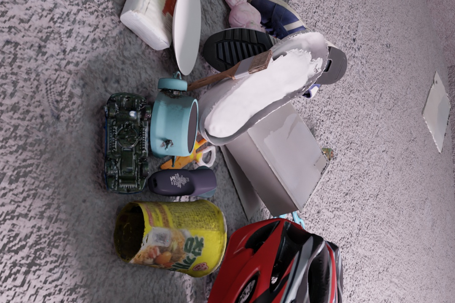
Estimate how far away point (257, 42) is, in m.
0.633
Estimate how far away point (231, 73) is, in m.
0.535
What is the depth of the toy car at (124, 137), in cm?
45.4
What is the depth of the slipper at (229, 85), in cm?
57.6
